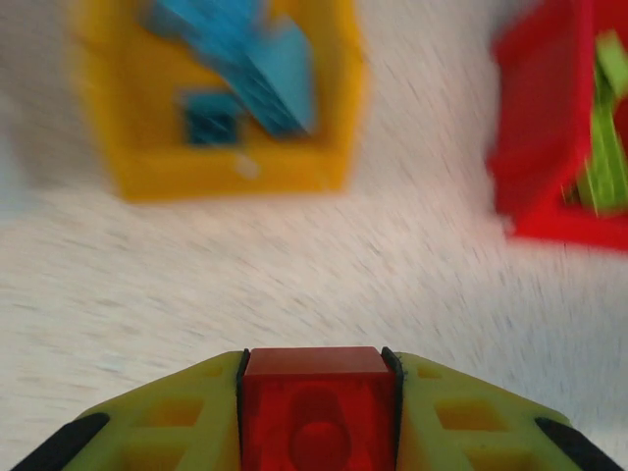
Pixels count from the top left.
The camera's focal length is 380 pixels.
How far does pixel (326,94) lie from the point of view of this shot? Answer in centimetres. Depth: 20.2 centimetres.
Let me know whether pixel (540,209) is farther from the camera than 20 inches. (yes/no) No
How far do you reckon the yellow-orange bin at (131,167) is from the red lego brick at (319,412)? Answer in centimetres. The distance is about 14.8 centimetres.
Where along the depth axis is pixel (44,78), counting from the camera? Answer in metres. Roughly 0.215 metres from the viewpoint.
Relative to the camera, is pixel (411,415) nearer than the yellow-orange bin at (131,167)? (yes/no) Yes
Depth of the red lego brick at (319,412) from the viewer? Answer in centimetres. Looks like 7.7 centimetres.
